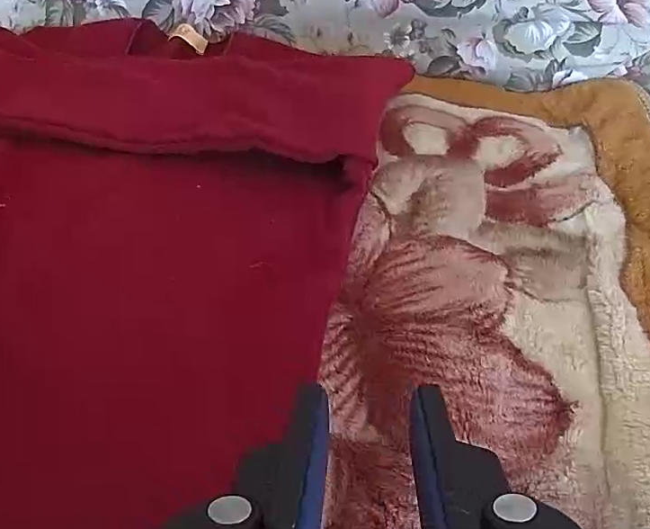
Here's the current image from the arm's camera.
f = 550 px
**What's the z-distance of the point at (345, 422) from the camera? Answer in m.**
0.231 m

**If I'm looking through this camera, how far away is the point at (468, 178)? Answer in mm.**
351 mm

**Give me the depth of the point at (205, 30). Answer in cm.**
47.5 cm

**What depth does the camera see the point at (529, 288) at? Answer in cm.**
28.4 cm

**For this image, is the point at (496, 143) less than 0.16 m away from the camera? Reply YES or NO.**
NO

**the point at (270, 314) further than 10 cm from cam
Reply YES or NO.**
YES

